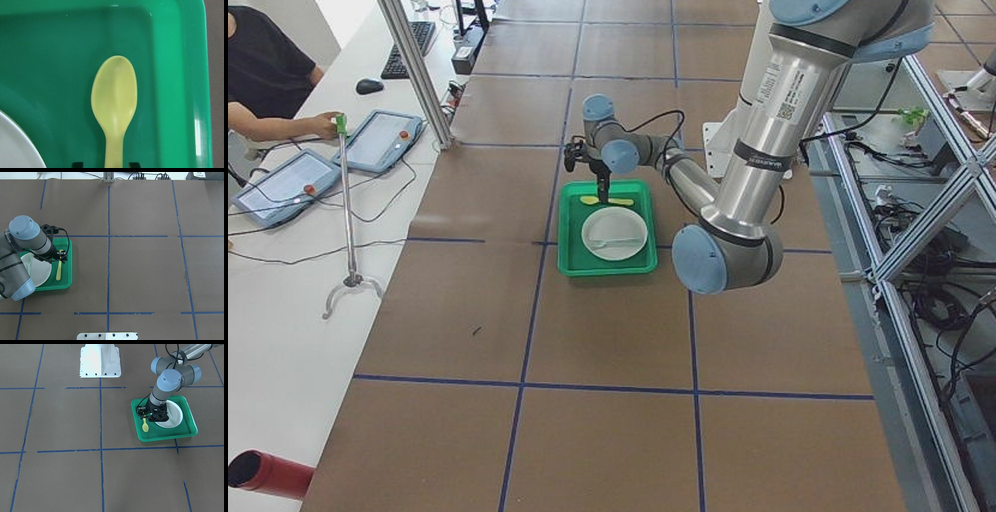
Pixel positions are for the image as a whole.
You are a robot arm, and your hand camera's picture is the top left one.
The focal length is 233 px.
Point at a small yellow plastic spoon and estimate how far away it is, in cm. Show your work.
Pixel: (113, 95)
Edges: (93, 112), (135, 112)
Size in the image = 135 - 93 = 42 px
True size ≈ 2.8 cm
Depth = focal length × true size / size in the image = 233 × 2.8 / 42 = 15.5 cm
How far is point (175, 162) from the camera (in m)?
0.16
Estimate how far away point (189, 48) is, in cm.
14.2
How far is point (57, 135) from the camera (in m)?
0.17
